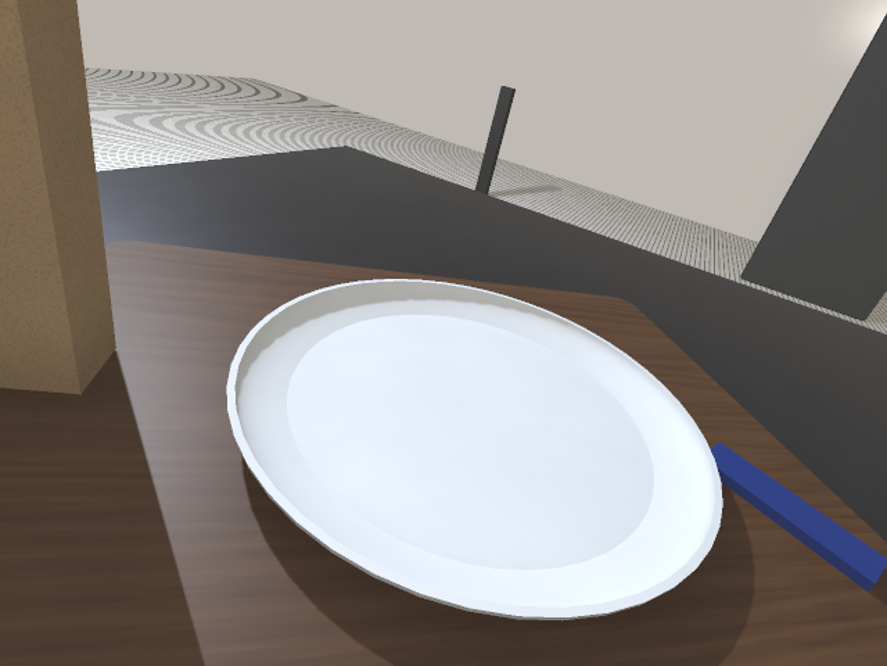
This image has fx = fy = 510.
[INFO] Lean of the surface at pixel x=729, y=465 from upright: 90°
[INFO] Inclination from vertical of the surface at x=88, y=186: 0°
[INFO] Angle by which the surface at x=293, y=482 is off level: 22°
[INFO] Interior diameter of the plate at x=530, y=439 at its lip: 25.0 cm
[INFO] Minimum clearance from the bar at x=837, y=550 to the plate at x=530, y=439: 1.0 cm
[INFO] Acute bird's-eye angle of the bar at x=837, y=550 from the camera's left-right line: 53°
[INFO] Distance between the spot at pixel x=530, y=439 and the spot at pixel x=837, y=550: 15.7 cm
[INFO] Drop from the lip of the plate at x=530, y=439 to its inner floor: 1.4 cm
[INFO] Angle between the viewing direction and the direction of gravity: 61°
